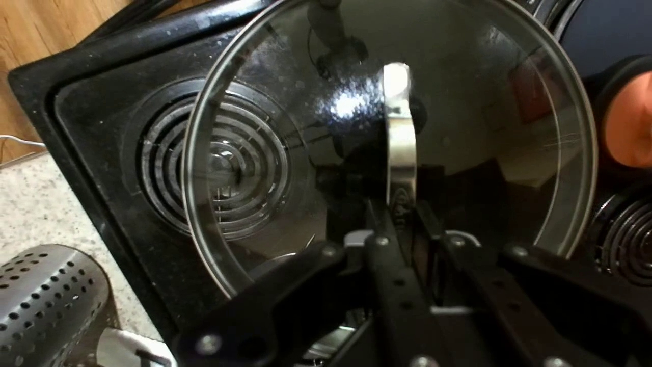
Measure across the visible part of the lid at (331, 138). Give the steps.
Actual size ≈ 22.6 cm
Edges: (184, 156), (588, 109)
Size in the image = √((588 − 184)² + (156 − 109)²) = 407 px
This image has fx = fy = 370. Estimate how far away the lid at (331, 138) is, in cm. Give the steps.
Depth = focal length × actual size / size in the image = 370 × 22.6 / 407 = 20.5 cm
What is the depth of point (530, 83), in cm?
21.4
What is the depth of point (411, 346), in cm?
7.4
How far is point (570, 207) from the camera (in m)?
0.215
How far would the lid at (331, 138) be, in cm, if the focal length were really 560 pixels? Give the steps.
Depth = focal length × actual size / size in the image = 560 × 22.6 / 407 = 31.1 cm
